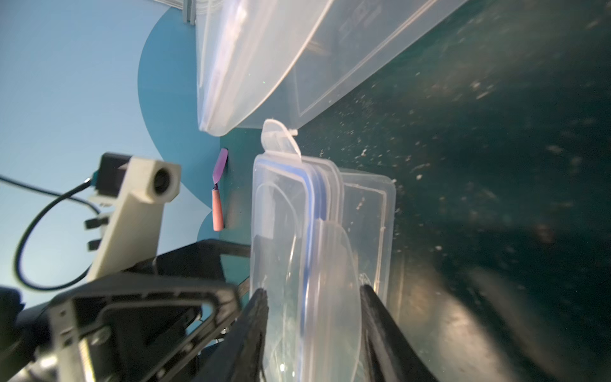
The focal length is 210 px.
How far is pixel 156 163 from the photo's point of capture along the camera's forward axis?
0.157 m

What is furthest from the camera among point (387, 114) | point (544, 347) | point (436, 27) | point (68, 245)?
point (68, 245)

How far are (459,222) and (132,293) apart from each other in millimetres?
159

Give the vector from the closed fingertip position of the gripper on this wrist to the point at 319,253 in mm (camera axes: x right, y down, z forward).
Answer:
(1, -22, -4)

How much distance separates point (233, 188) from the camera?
0.456m

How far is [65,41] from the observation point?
48.9 cm

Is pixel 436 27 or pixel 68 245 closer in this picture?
pixel 436 27

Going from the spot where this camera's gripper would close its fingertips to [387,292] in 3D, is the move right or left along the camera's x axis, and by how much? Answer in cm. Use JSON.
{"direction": "right", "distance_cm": 4.0}

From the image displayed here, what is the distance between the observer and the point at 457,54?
8.8cm

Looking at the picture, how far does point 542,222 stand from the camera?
0.068 m

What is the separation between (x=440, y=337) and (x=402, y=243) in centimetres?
3.9

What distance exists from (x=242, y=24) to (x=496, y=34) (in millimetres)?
91

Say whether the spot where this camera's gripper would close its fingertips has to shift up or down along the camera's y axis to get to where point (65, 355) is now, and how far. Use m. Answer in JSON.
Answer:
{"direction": "down", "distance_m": 0.024}

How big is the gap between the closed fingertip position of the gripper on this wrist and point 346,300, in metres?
0.014

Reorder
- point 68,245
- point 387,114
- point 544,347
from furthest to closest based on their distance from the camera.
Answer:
point 68,245
point 387,114
point 544,347

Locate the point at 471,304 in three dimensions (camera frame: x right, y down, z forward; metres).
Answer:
(0.065, 0.046, 0.084)

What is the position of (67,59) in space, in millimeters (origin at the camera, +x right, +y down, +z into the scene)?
(-551, -259, 492)

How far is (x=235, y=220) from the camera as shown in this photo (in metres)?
0.442

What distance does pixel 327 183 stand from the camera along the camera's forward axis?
9.0cm

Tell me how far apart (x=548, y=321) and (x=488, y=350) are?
23 mm

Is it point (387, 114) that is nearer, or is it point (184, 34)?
point (387, 114)

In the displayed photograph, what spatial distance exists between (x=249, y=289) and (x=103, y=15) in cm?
72.7

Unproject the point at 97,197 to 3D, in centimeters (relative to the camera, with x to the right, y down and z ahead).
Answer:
(-15.7, 1.3, 16.1)

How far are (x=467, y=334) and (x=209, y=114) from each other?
0.165 meters

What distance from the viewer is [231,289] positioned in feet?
0.392

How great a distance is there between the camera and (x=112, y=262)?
0.464 ft

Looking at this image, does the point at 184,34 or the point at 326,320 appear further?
the point at 184,34
